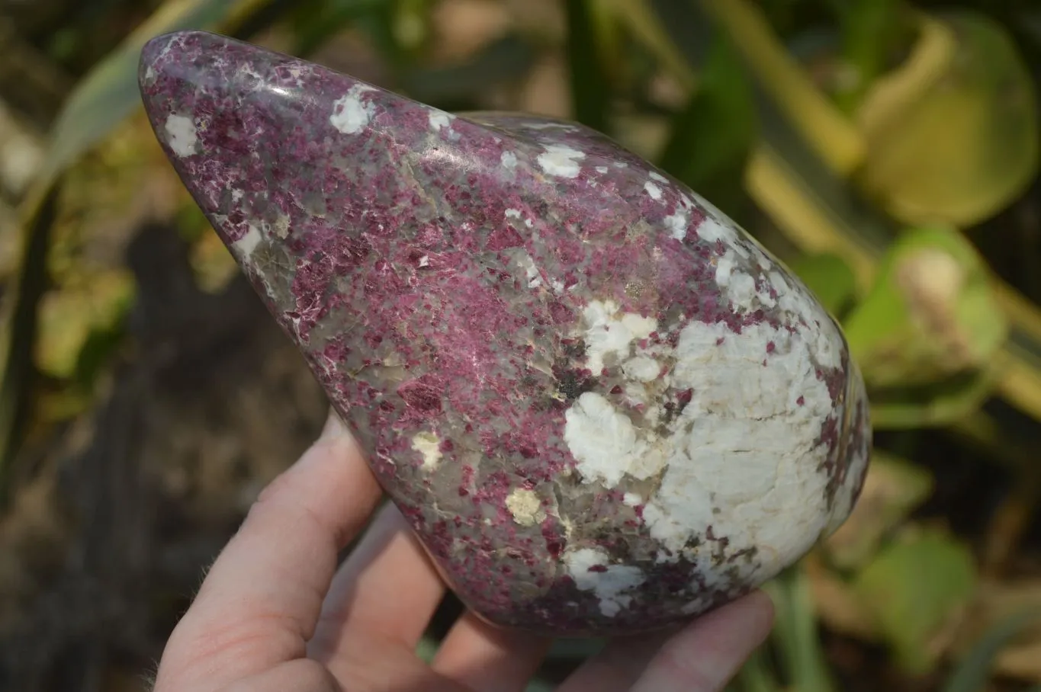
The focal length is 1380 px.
What is the distance between the camera and the spot at pixel (x=413, y=423) in mm?
272mm
Is it the case that the spot at pixel (x=689, y=218) is closer to the camera than the spot at pixel (x=1033, y=439)? Yes or no?
yes
Is the rubellite specimen @ (x=526, y=338) more than 600mm from where the picture was taken? Yes or no?
no
What's the spatial distance between the spot at pixel (x=689, y=218) and the rubellite specimen @ (x=526, y=338) in mm?
40mm
Estimate depth: the spot at pixel (x=494, y=238). Use mm.
266mm
Give me the direct distance from the spot at pixel (x=413, y=423) to the spot at pixel (x=1033, y=439). Use mm.
211mm
